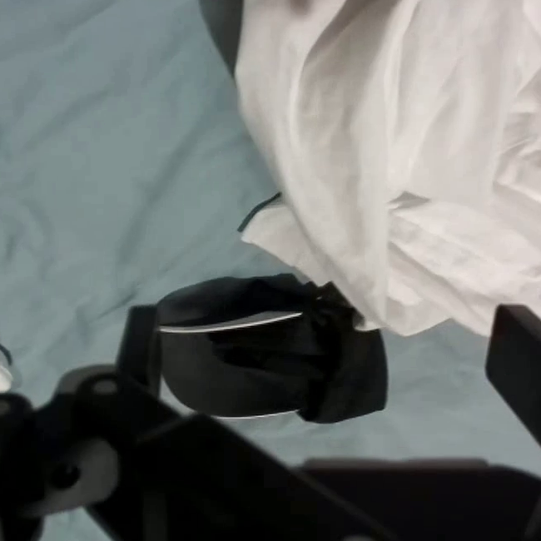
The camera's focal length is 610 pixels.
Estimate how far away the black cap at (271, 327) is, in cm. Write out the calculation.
Real size ≈ 14.0 cm
Edge pixels: (267, 415), (275, 275)
Size in the image = √((275 − 267)² + (415 − 275)²) = 140 px
Depth = focal length × real size ÷ size in the image = 610 × 14.0 ÷ 140 = 61.0 cm
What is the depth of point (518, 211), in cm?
39.1
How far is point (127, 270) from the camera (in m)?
0.532
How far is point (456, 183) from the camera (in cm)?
35.2
